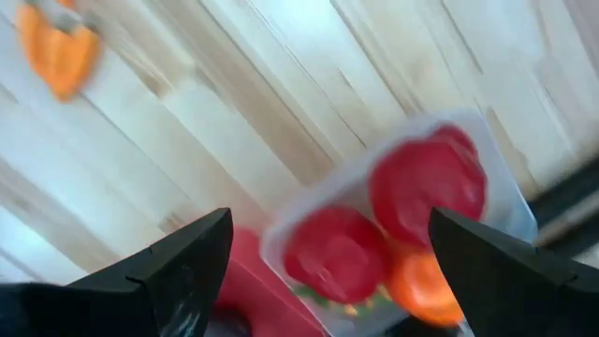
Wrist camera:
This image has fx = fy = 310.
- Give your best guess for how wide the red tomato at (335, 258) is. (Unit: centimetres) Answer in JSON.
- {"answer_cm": 6.9}
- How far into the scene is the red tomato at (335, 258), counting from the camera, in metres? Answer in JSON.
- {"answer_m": 0.198}
